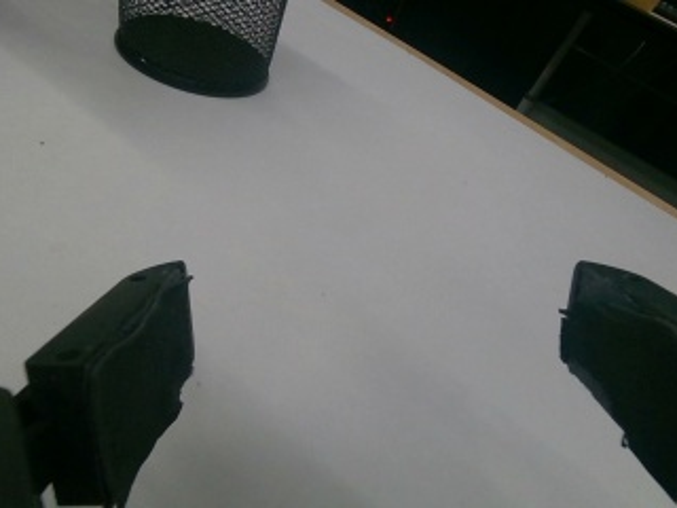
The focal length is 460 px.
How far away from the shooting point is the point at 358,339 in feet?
0.521

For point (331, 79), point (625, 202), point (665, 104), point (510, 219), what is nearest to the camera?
point (510, 219)

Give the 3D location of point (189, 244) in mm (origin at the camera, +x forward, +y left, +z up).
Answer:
(161, 52, 3)

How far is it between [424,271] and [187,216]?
0.327ft

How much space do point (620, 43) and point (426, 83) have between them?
1417 millimetres

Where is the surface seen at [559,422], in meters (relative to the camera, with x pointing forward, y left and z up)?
(0.166, -0.080, -0.061)

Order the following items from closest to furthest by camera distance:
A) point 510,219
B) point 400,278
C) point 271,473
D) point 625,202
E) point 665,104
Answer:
point 271,473, point 400,278, point 510,219, point 625,202, point 665,104

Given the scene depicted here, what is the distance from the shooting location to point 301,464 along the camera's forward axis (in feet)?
0.398

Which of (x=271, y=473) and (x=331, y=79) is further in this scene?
(x=331, y=79)

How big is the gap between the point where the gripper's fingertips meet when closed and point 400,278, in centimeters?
8.0

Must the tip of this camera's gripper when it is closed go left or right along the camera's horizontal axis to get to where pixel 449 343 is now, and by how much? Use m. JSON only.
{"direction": "right", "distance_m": 0.033}

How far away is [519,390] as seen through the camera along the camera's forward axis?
170 mm

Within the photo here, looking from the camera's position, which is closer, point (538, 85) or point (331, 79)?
point (331, 79)

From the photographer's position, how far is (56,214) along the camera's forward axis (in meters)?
0.149

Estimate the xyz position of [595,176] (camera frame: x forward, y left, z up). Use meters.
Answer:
(0.365, -0.205, 0.062)

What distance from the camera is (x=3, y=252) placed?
0.132m

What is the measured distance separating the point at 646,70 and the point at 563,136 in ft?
0.961

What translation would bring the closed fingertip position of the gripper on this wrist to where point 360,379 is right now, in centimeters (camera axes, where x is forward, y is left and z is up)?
(3.5, 0.2, -3.4)

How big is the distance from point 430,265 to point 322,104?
13.2cm

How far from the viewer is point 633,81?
4.749 feet

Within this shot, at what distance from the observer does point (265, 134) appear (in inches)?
9.15

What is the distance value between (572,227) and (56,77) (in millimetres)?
289

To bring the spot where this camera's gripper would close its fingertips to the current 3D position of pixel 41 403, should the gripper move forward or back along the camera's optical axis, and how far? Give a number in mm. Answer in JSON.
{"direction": "back", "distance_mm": 53}

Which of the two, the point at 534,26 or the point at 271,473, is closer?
the point at 271,473

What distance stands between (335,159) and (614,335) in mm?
178

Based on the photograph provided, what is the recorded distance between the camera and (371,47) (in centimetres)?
40.0

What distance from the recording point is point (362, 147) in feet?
0.854
